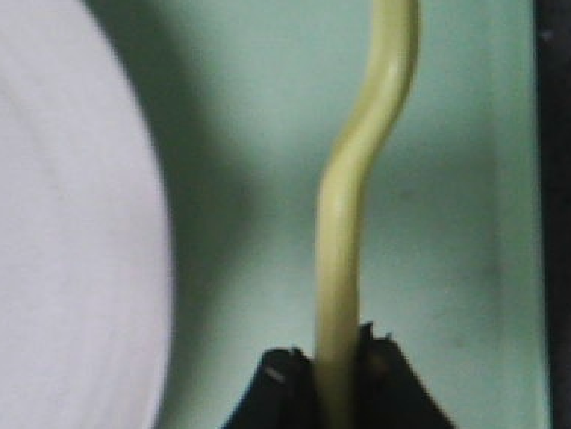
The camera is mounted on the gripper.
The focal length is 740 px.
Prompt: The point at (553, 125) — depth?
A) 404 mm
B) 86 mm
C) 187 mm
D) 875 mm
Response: C)

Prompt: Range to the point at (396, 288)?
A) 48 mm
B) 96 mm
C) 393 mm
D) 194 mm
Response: D)

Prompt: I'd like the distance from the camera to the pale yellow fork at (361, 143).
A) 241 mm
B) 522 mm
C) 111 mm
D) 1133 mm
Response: C)

